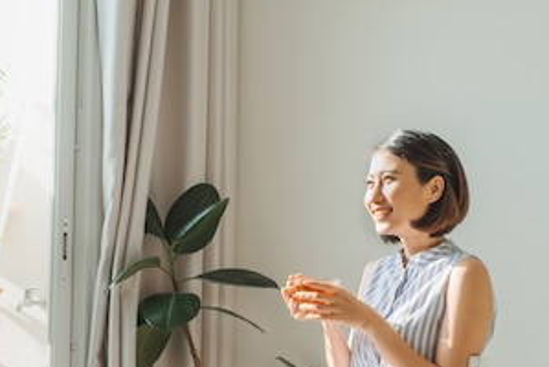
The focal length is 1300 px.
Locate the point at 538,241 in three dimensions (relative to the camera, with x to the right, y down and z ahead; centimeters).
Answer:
(68, 15, 340)

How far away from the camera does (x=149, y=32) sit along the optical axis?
3695 mm

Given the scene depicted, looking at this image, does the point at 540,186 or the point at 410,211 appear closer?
the point at 410,211

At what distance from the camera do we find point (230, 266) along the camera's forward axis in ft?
12.9

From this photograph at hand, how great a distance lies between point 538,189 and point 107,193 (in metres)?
1.16

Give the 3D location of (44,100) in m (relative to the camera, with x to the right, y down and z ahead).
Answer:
(-0.65, -0.24, 3.67)

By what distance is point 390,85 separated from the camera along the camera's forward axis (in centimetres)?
371

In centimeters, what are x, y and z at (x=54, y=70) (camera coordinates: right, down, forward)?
(-63, -32, 371)

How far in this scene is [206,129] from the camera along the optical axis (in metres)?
3.87

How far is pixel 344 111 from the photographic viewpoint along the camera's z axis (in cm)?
380

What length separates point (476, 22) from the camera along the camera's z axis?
3.56 meters

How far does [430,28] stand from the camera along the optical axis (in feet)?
12.0

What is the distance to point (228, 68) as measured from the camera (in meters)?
3.95

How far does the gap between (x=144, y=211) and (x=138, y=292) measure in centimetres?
23

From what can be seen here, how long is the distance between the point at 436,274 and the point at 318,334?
4.27 ft

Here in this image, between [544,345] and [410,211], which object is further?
[544,345]

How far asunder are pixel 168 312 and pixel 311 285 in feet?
3.87

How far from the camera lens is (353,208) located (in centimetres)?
374

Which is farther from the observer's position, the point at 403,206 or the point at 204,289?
the point at 204,289

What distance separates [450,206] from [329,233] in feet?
4.11

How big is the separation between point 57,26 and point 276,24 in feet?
2.22
